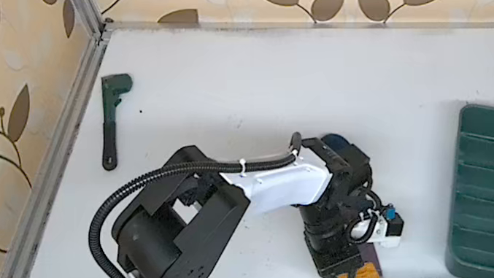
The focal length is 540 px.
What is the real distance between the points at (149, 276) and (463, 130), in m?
0.622
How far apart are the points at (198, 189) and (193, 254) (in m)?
0.077
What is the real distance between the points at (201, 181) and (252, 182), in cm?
5.2
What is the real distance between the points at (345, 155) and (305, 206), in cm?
13.8
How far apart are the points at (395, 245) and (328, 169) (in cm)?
23.8
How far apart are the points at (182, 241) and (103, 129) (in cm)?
61.4
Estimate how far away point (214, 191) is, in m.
0.543
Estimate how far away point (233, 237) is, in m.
0.529
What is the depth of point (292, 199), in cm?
62.8
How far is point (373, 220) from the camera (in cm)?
79.3
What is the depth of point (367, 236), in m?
0.776
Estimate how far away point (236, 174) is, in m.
0.552
